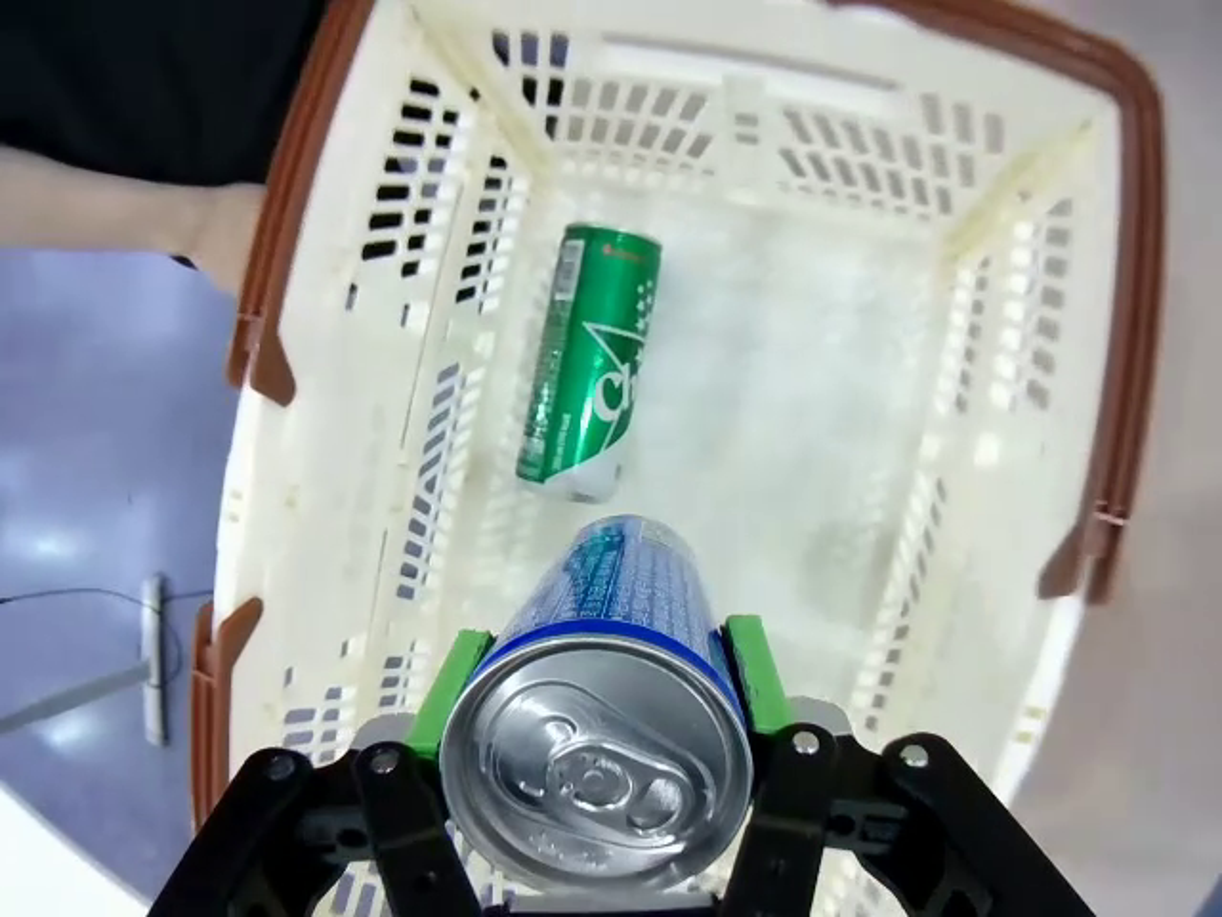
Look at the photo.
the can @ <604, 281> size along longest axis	128 millimetres
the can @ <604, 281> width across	49 millimetres
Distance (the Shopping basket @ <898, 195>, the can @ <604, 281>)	143 millimetres
